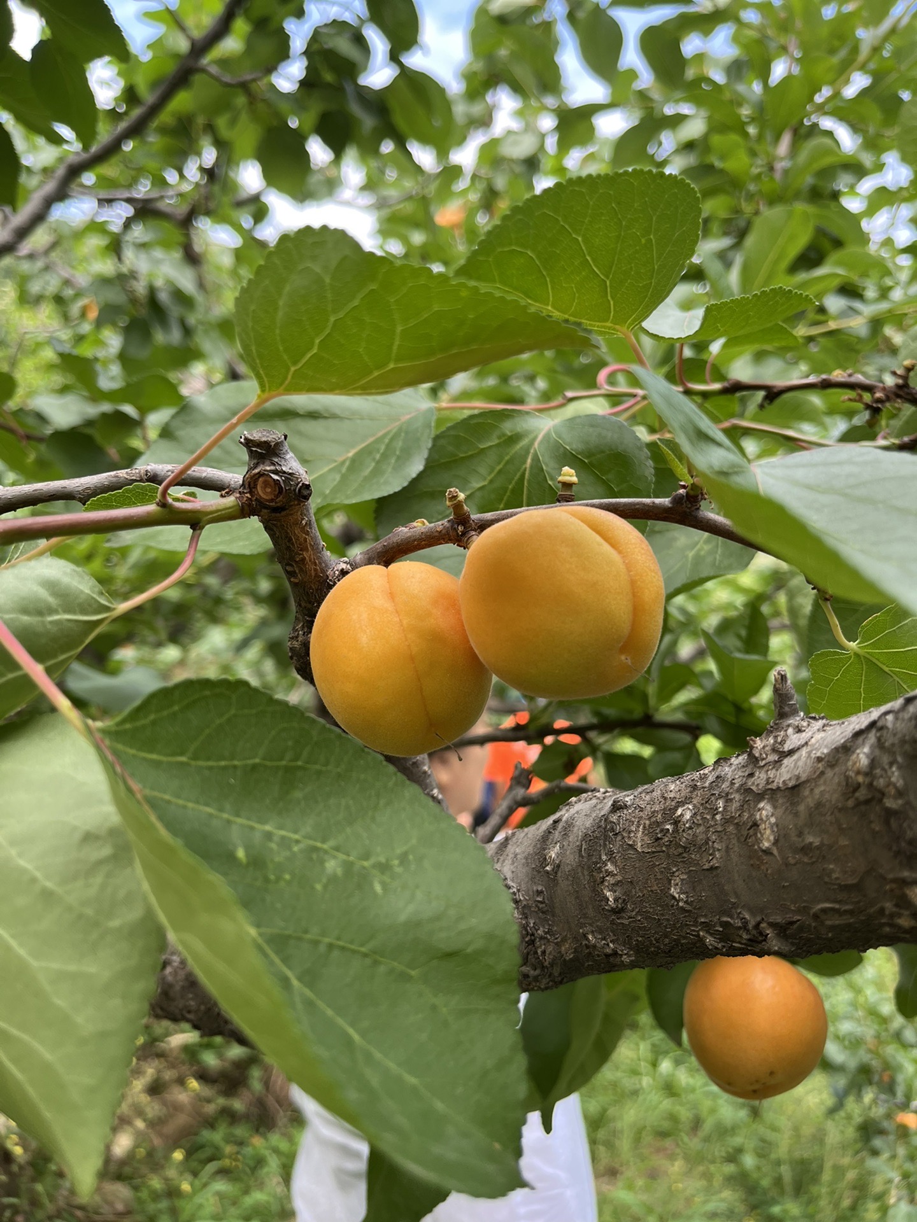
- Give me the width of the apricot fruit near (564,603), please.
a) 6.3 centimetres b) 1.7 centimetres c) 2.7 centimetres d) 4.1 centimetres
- d)
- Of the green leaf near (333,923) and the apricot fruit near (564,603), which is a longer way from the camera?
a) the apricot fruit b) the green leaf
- a)
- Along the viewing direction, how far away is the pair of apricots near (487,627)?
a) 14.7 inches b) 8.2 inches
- b)
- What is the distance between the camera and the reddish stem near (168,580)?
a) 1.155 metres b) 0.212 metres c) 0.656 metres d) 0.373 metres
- b)
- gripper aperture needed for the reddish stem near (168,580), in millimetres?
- 2 millimetres
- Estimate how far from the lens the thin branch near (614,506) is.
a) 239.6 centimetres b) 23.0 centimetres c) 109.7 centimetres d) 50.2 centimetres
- b)
